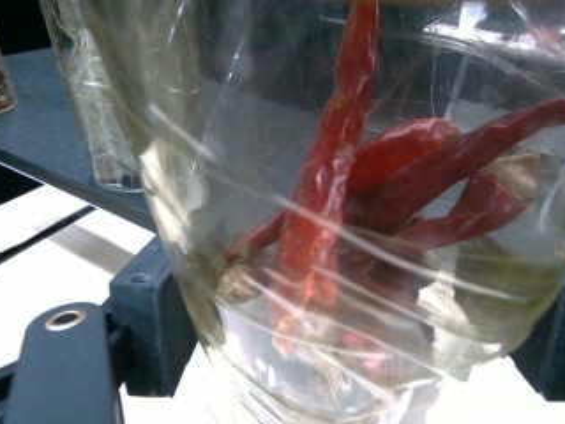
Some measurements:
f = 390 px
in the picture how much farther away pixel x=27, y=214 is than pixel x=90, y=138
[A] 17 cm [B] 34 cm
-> [B] 34 cm
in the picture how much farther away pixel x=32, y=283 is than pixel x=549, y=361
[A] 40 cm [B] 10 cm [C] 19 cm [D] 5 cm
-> [A] 40 cm
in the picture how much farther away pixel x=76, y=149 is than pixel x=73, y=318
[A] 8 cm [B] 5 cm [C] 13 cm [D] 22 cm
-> [D] 22 cm
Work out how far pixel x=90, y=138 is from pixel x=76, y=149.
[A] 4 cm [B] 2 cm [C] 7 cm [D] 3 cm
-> [C] 7 cm
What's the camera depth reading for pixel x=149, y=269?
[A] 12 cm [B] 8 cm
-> [B] 8 cm
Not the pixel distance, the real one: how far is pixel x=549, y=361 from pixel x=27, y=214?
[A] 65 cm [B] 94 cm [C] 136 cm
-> [A] 65 cm
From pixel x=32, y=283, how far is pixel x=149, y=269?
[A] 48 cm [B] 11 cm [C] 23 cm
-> [A] 48 cm
